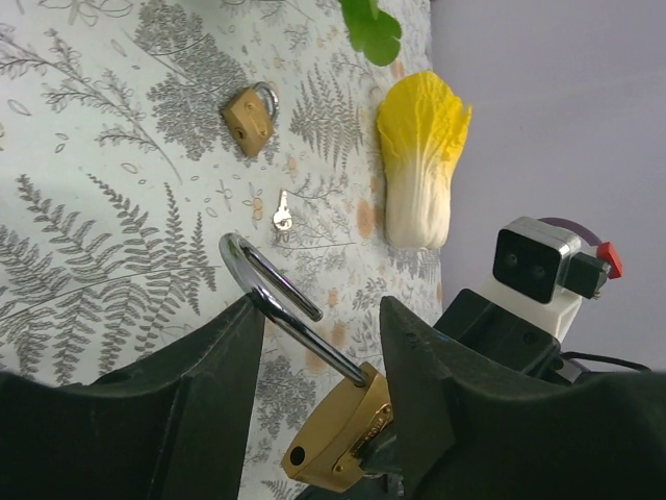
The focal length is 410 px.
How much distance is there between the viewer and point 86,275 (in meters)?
0.183

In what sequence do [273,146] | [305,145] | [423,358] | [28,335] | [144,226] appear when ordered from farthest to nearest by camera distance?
[305,145], [273,146], [144,226], [28,335], [423,358]

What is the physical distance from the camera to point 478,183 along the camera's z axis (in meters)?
0.794

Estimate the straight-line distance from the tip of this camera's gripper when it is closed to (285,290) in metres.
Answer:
0.032

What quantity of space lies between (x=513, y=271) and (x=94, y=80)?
254mm

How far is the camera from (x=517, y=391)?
0.207 ft

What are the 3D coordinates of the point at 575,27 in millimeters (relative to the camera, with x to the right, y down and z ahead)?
(450, -405, 722)

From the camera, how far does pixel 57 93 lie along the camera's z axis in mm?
175

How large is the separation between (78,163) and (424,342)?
171 mm

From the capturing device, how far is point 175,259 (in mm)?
228

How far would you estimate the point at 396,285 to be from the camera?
560 millimetres

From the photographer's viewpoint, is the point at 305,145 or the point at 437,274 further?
the point at 437,274

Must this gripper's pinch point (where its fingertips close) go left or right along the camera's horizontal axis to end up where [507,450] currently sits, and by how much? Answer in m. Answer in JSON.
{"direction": "right", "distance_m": 0.025}

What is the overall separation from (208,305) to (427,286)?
510mm

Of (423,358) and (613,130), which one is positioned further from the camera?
(613,130)

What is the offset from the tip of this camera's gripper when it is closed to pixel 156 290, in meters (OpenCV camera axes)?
(-0.088, 0.001, 0.067)

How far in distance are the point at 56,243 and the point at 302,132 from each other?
0.228 m

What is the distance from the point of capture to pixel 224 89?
0.268 m

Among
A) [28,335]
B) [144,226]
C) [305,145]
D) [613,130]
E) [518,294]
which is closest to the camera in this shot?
[28,335]

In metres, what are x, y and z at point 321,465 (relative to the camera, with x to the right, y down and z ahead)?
(-0.002, 0.088, 0.170)

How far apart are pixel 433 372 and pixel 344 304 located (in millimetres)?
339

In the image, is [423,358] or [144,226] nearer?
[423,358]

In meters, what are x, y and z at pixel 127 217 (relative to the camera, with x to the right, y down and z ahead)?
(-0.098, -0.018, 0.202)

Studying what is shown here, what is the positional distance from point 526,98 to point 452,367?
0.825m

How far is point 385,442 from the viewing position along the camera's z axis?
0.180 metres

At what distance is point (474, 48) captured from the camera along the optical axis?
2.626 ft

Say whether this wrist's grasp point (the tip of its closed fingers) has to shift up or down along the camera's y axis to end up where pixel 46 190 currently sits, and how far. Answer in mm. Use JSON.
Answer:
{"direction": "up", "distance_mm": 45}
